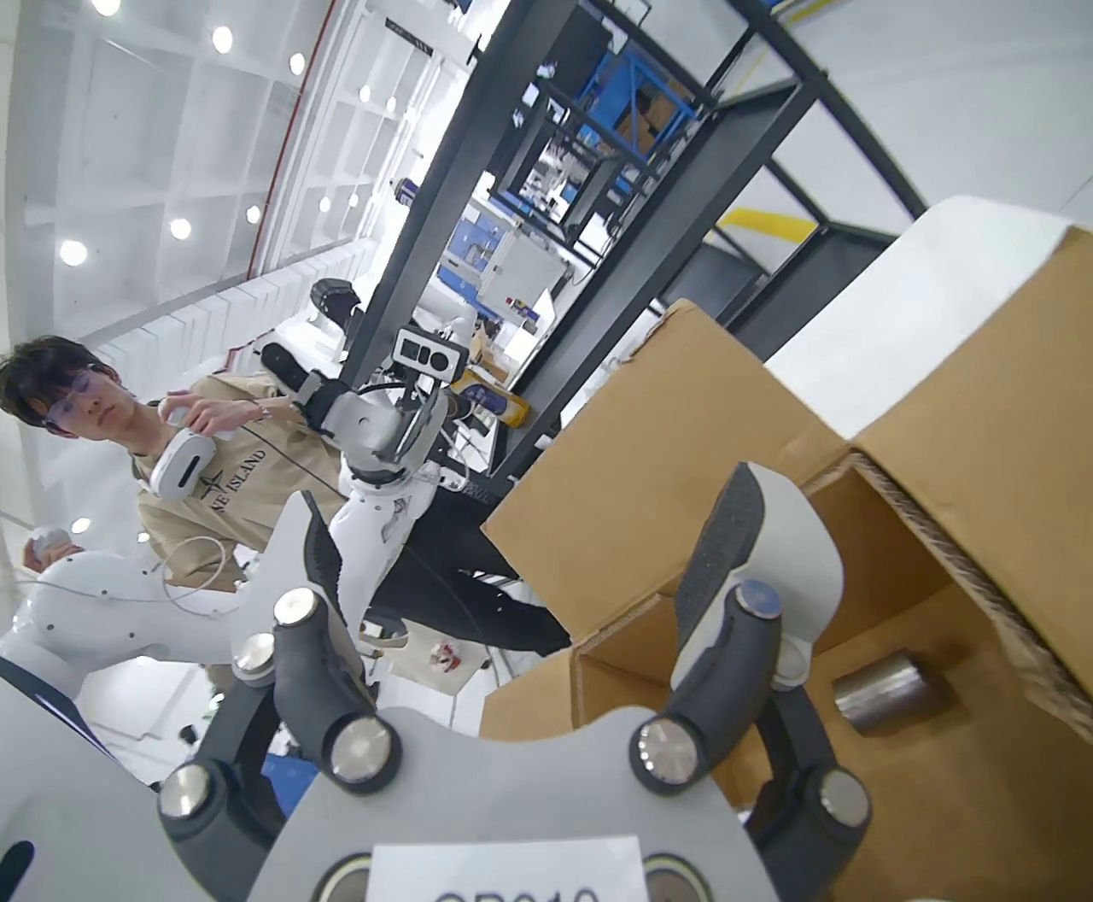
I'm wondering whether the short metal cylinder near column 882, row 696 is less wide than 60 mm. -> Yep.
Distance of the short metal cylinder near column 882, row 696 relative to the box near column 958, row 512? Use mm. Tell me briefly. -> 158 mm or so.
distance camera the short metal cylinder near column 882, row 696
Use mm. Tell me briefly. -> Depth: 231 mm.
